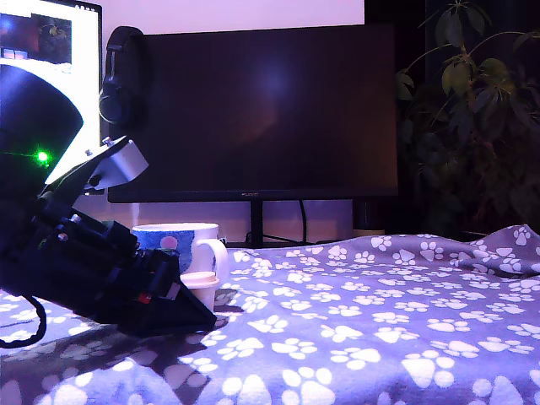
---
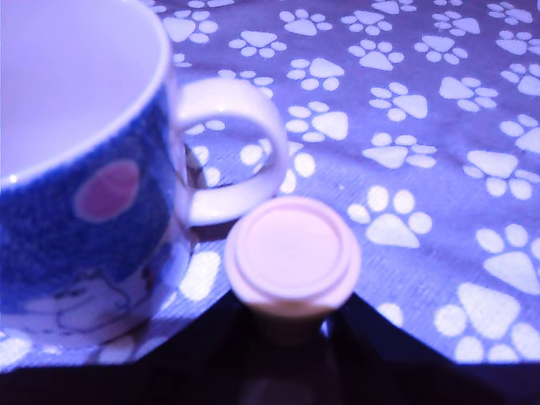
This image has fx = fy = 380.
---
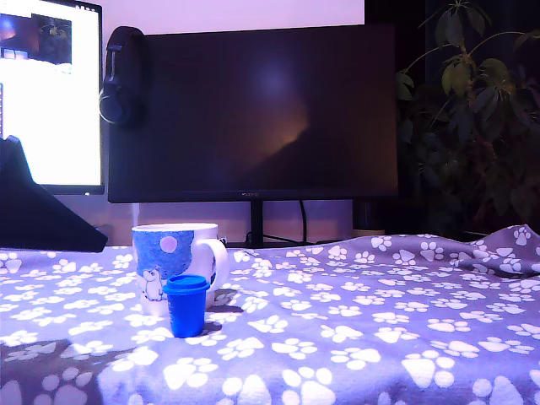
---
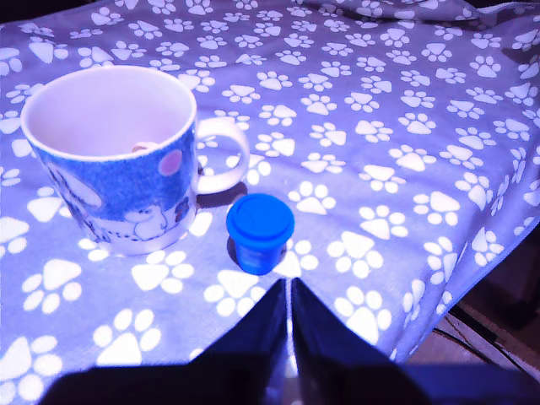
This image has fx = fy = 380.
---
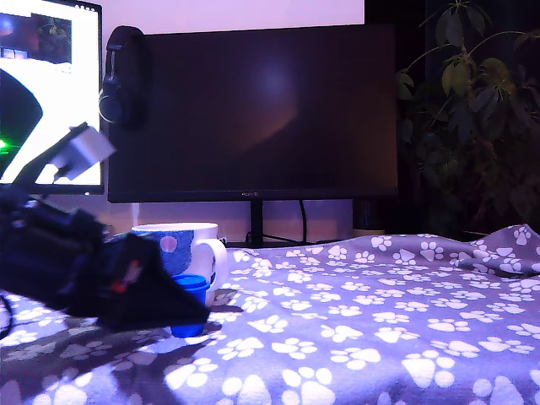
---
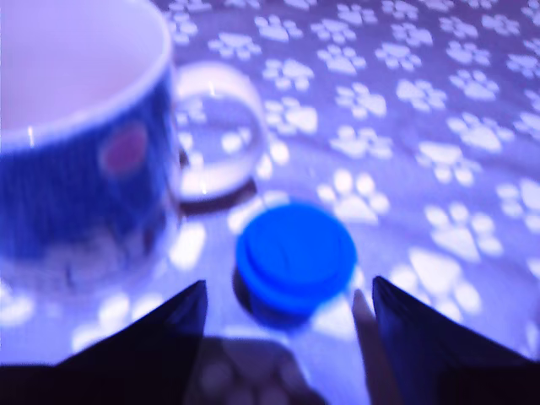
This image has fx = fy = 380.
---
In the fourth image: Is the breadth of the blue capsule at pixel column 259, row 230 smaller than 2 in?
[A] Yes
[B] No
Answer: A
